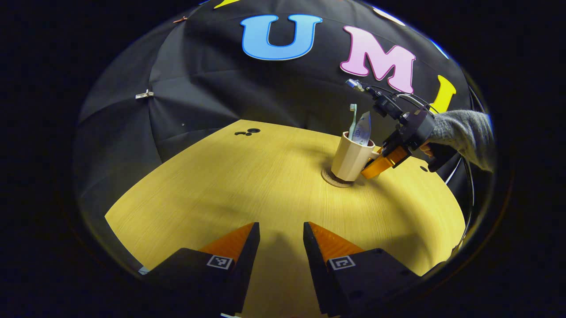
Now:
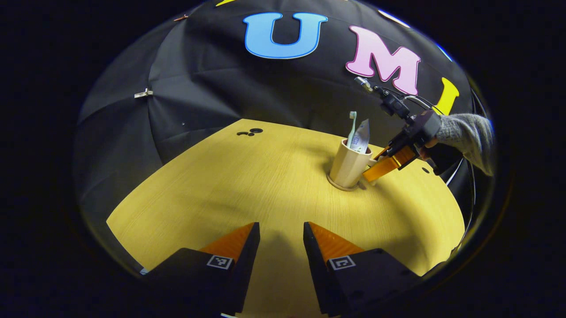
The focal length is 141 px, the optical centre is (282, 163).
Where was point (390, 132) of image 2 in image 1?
[384, 132]
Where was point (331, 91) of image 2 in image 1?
[327, 91]
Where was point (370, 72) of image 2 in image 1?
[365, 71]
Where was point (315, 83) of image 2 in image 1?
[310, 83]
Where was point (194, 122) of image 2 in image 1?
[193, 122]
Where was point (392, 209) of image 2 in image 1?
[392, 207]
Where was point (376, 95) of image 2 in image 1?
[369, 96]
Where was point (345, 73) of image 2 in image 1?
[340, 73]
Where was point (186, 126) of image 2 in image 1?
[185, 127]
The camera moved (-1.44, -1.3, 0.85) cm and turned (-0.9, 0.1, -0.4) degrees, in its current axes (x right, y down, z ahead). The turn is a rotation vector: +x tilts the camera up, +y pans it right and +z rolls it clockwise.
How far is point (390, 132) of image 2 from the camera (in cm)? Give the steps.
Same point in image 1: (384, 132)
Lens distortion: too large to triangulate
Depth ≈ 51.2 cm
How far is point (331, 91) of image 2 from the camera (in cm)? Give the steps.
Same point in image 1: (327, 91)
Lens distortion: too large to triangulate
Depth ≈ 46.6 cm
